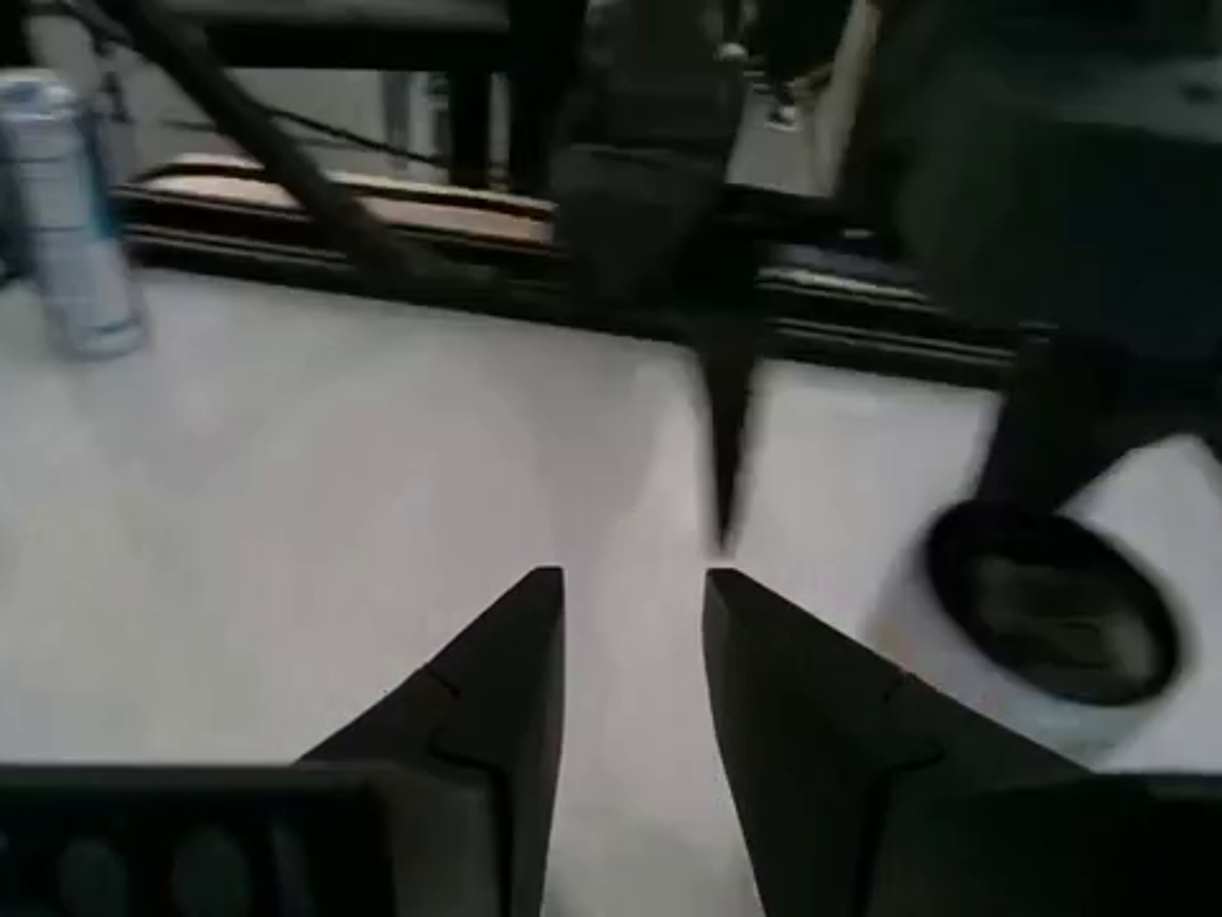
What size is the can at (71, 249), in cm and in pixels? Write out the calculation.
True size ≈ 14.1 cm
Endpoints: (19, 73), (104, 356)
Size in the image = √((104 - 19)² + (356 - 73)²) = 295 px
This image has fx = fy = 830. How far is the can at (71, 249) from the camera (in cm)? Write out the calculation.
Depth = focal length · true size / size in the image = 830 · 14.1 / 295 = 39.7 cm
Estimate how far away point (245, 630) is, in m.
0.333
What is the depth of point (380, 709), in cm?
6.7
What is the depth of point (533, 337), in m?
0.504
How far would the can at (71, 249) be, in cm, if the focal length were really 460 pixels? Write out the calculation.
Depth = focal length · true size / size in the image = 460 · 14.1 / 295 = 22.0 cm
